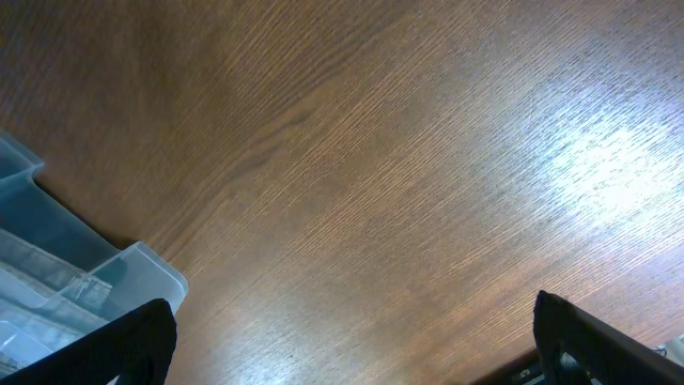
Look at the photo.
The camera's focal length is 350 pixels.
**does the container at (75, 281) fall within 5 inches of gripper tips
(A) Yes
(B) No**
(B)

